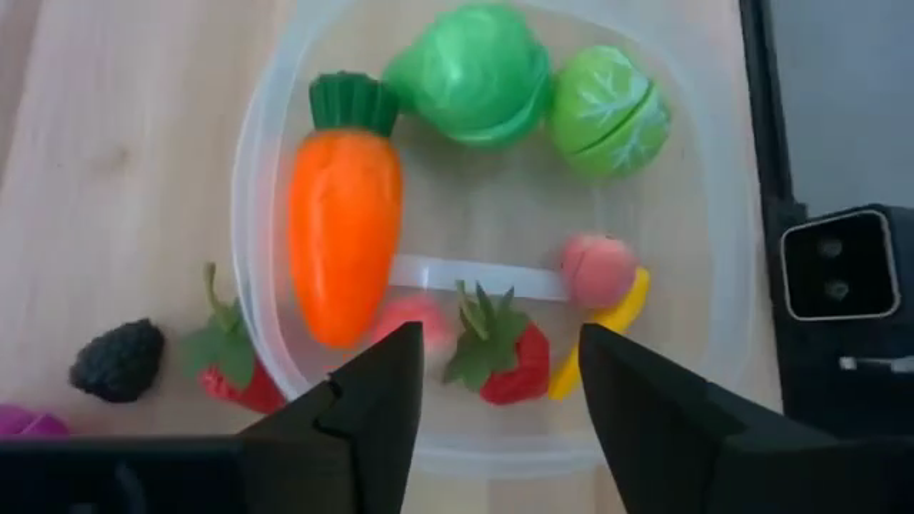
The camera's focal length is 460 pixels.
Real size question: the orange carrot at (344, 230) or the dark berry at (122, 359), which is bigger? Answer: the orange carrot
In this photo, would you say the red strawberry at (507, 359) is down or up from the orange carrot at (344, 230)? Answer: down
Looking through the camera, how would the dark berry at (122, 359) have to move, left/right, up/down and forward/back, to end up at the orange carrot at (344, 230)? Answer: right 7.1 cm; up 4.0 cm; back 0.2 cm
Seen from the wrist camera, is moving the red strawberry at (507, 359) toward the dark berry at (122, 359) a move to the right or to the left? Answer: left
